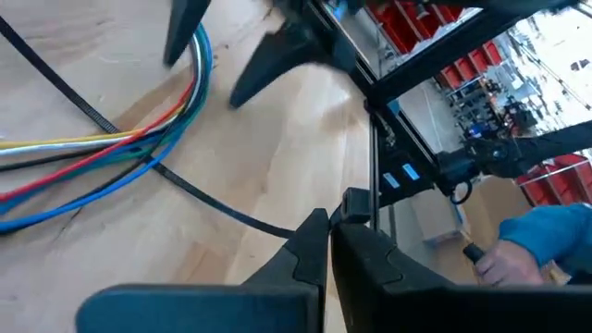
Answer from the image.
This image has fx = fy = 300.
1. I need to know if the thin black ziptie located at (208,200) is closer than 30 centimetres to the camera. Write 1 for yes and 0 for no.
1
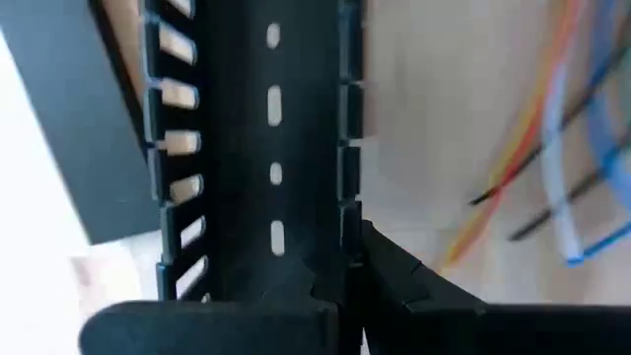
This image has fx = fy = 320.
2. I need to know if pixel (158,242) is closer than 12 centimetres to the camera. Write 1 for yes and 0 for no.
0
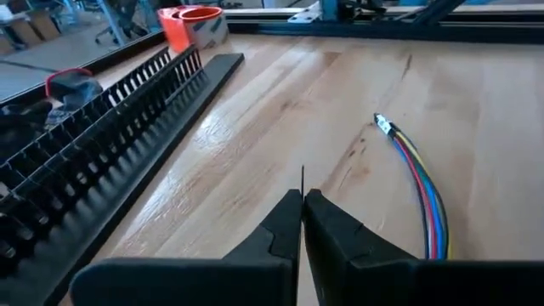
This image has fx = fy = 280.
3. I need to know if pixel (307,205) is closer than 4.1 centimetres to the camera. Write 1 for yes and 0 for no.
0
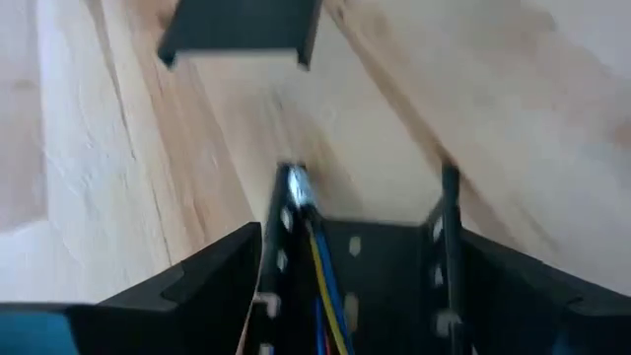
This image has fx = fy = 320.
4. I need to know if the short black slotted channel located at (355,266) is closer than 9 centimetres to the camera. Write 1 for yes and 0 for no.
0
